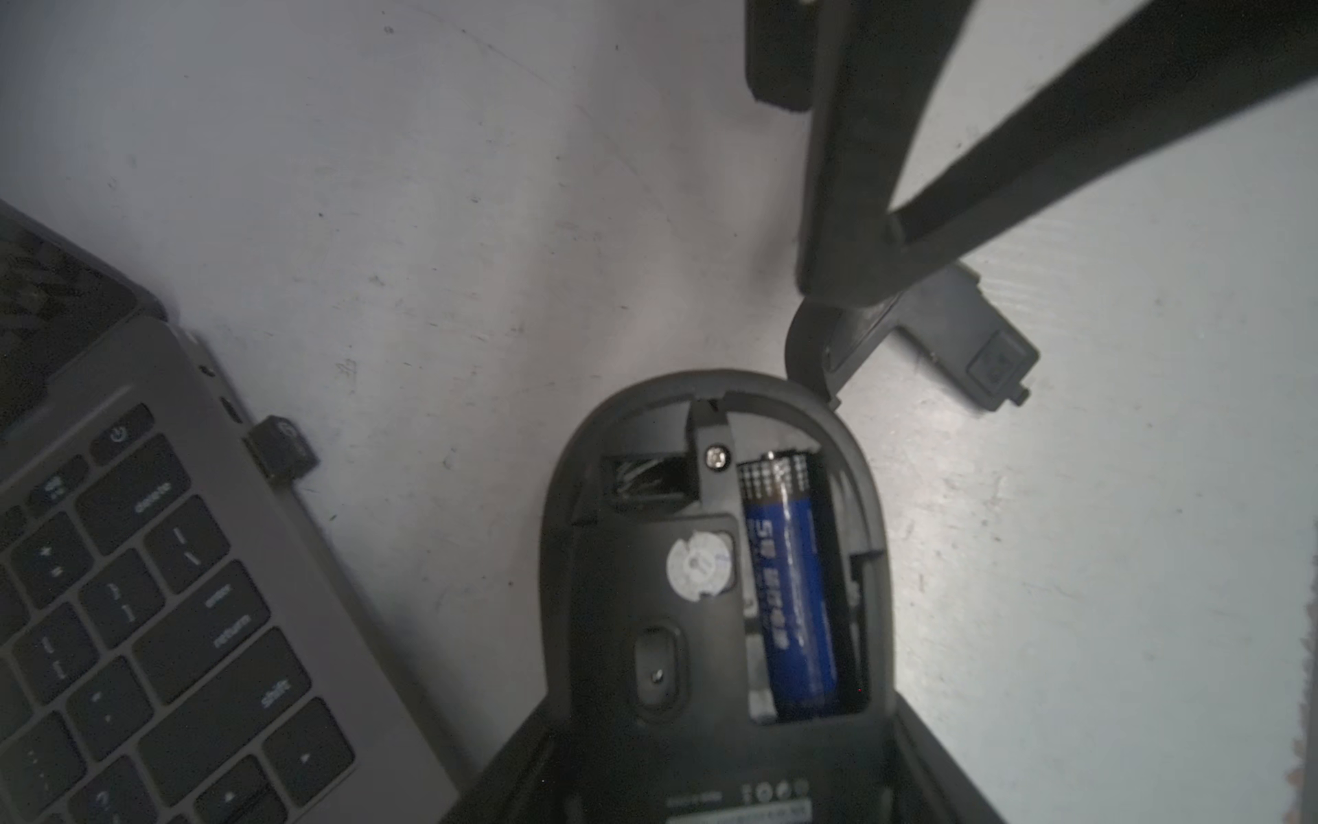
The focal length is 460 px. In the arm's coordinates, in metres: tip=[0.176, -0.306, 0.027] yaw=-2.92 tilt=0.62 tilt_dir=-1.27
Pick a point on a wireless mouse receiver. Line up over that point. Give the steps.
Wireless mouse receiver: pixel (281, 447)
Spot straight below the gripper: (681, 688)
Offset right in the picture ~ -0.102 m
Offset up in the picture ~ 0.049 m
Picture right, in the arm's axes = (cos(yaw), sin(yaw)) = (cos(-2.92), sin(-2.92)) = (-0.976, -0.220)
Picture up, in the arm's axes = (-sin(yaw), cos(yaw)) = (0.220, -0.976)
Move = offset right * picture right + offset up * picture up = -0.102 * (-0.976, -0.220) + 0.049 * (0.220, -0.976) = (0.110, -0.025) m
Goal = tip + move = (0.176, -0.306) + (0.110, -0.025) = (0.286, -0.331) m
Distance to move = sqrt(0.110**2 + (-0.025)**2) = 0.113 m
Lined up already (within 0.02 m)? 0.113 >= 0.02, so no
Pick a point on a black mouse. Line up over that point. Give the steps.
Black mouse: pixel (712, 570)
Spot straight below the gripper: (681, 688)
Offset right in the picture ~ 0.006 m
Offset up in the picture ~ 0.024 m
Picture right, in the arm's axes = (cos(yaw), sin(yaw)) = (cos(-2.92), sin(-2.92)) = (-0.976, -0.220)
Picture up, in the arm's axes = (-sin(yaw), cos(yaw)) = (0.220, -0.976)
Move = offset right * picture right + offset up * picture up = 0.006 * (-0.976, -0.220) + 0.024 * (0.220, -0.976) = (-0.001, -0.025) m
Goal = tip + move = (0.176, -0.306) + (-0.001, -0.025) = (0.175, -0.331) m
Distance to move = sqrt((-0.001)**2 + (-0.025)**2) = 0.025 m
Lined up already (within 0.02 m)? 0.025 >= 0.02, so no
